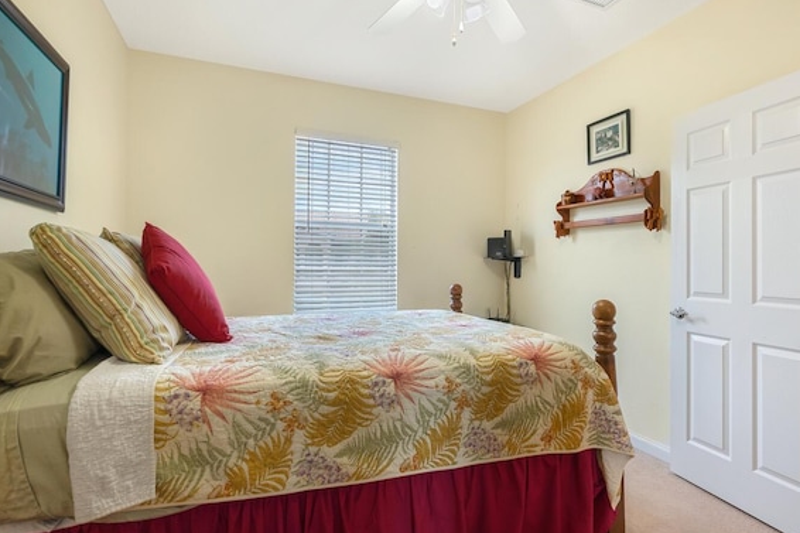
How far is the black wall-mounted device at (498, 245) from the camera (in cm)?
375.0
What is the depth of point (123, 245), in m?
1.596
